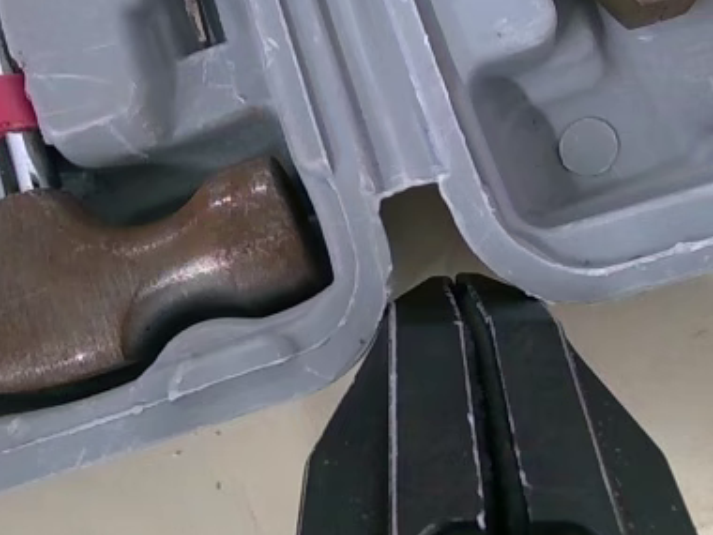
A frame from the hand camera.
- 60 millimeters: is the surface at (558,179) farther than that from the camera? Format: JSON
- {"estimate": true}
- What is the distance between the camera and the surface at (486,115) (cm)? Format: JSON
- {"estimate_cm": 9.9}
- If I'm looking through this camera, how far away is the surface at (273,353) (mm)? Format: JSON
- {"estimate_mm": 92}
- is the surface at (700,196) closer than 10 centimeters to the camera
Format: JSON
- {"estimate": true}
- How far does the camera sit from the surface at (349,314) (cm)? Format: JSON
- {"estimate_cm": 9.0}
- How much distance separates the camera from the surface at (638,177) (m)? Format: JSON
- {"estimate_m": 0.105}
